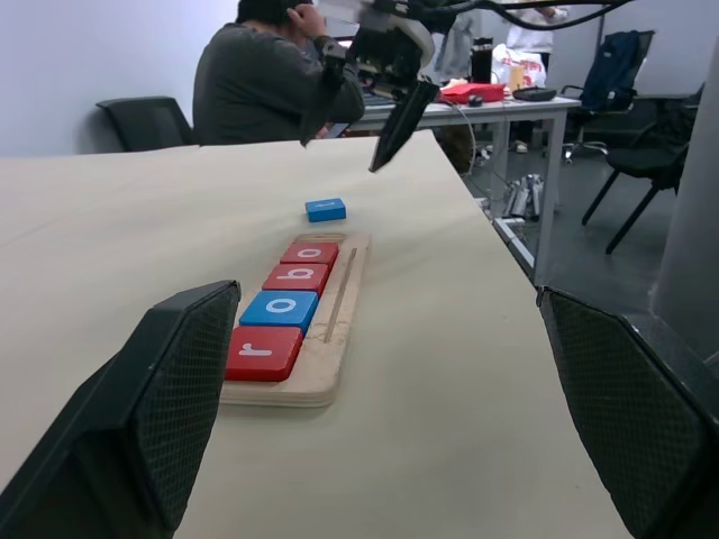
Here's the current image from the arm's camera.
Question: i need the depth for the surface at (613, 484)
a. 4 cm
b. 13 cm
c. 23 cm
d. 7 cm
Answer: d. 7 cm

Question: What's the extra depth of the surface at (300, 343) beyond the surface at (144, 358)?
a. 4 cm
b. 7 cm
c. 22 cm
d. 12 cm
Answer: d. 12 cm

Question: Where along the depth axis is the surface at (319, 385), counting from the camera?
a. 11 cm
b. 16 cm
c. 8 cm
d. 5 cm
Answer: b. 16 cm

